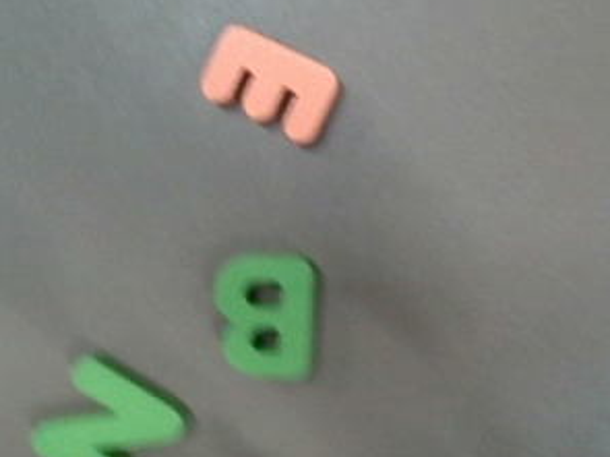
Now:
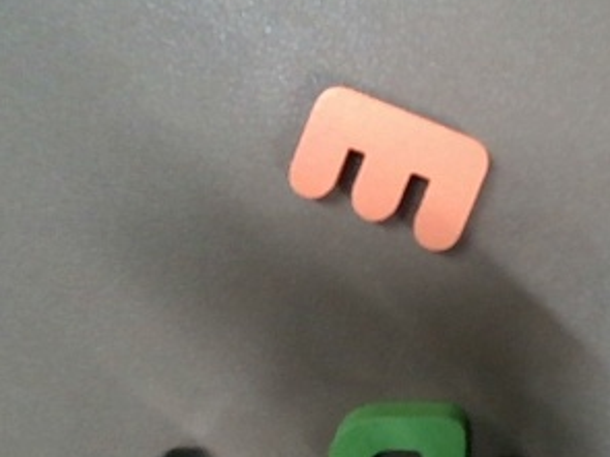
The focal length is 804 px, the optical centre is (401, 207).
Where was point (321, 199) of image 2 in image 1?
[221, 103]
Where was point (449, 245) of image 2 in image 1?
[309, 141]
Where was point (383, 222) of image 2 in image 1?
[264, 122]
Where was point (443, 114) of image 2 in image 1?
[311, 53]
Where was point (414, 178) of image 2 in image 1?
[287, 93]
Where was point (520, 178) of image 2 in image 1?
[361, 100]
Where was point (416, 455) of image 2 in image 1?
[278, 285]
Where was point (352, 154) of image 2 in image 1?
[245, 73]
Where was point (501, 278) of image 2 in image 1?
[345, 169]
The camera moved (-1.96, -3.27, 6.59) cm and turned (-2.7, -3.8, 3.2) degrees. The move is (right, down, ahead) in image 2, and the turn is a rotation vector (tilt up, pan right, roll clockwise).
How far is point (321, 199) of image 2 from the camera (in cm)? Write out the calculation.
Match in image 1: (221, 103)
Lens distortion: small
With the camera's turn undone = (221, 103) rotated by (2.7, 3.8, -3.2) degrees = (269, 75)
Parallax in y = 75 - 199 = -124 px
Pixels from centre = 75 - 207 = -132 px
Depth = (focal length * move down - pixels from centre * move ahead) / parallax = (804 * (-3.27) - (-132) * 6.59) / (-124) = (-2629.08 - (-869.88)) / (-124) = -1759.2 / (-124) = 14.2 cm
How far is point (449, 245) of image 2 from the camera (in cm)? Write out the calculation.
Match in image 1: (309, 141)
Lens distortion: small
With the camera's turn undone = (309, 141) rotated by (2.7, 3.8, -3.2) degrees = (358, 107)
Parallax in y = 107 - 245 = -138 px
Pixels from centre = 107 - 207 = -100 px
Depth = (focal length * move down - pixels from centre * move ahead) / parallax = (804 * (-3.27) - (-100) * 6.59) / (-138) = (-2629.08 - (-659)) / (-138) = -1970.08 / (-138) = 14.3 cm
